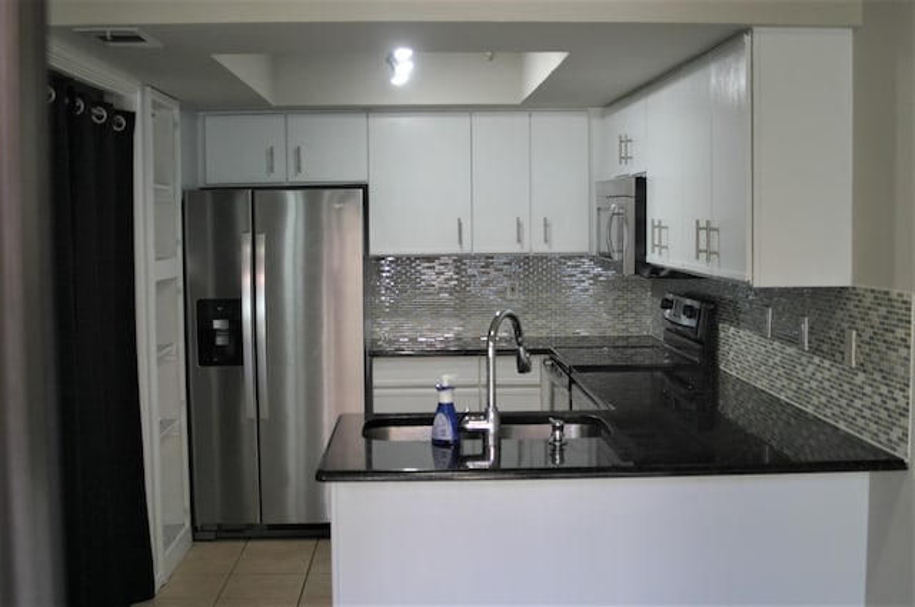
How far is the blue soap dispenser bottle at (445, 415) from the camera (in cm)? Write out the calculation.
Edges: (445, 375), (445, 447)
Real span ~ 22.4 cm
Apparent span = 447 - 375 = 72 px
Focal length ~ 940 px
Depth = focal length * real span / apparent span = 940 * 22.4 / 72 = 292.4 cm
